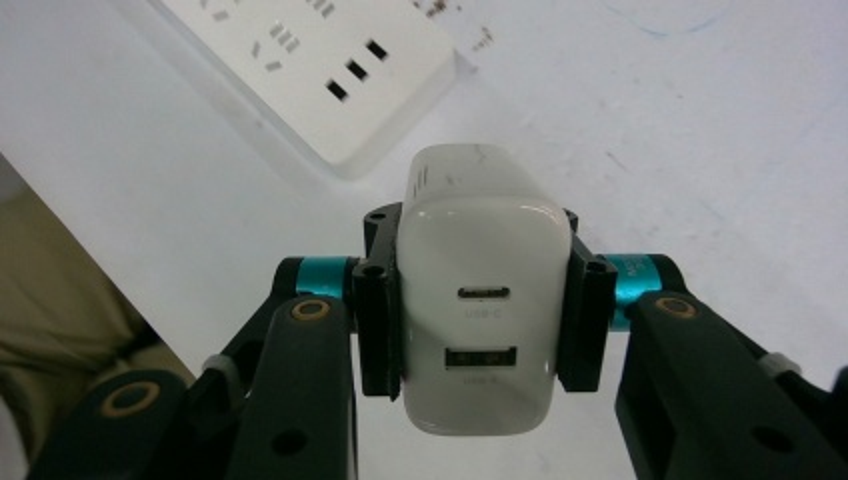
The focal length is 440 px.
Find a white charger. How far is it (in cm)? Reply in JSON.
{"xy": [485, 231], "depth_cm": 8.0}
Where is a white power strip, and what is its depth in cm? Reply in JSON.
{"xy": [343, 63], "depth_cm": 21.3}
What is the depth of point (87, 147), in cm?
25.2
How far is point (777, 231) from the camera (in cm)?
21.2
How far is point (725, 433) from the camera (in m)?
0.05
